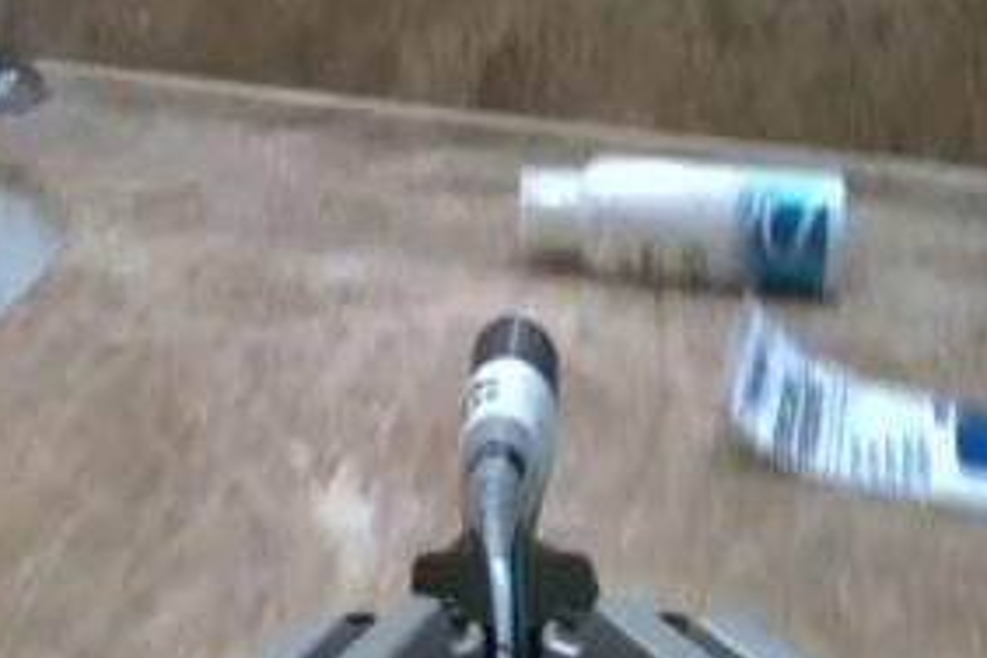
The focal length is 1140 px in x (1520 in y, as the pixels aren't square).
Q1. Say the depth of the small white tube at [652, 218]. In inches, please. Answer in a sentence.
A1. From the viewpoint of this photo, the small white tube at [652, 218] is 19.2 inches away.

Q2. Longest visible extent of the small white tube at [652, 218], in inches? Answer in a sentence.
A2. The longest side of the small white tube at [652, 218] is approximately 5.4 inches.

